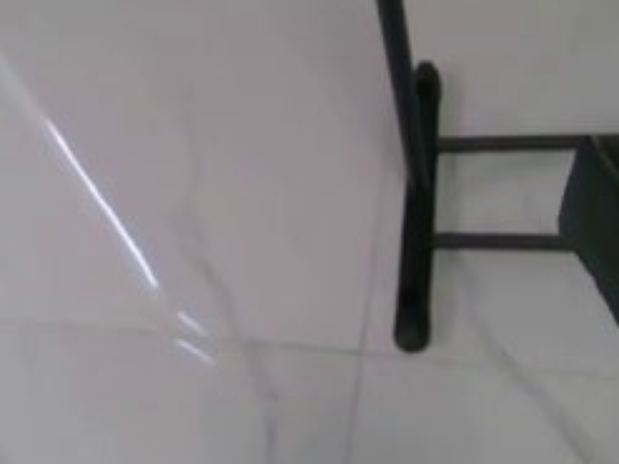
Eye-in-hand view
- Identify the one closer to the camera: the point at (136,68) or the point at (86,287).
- the point at (86,287)
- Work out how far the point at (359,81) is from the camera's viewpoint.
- roughly 117.4 cm
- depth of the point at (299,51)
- roughly 122.2 cm
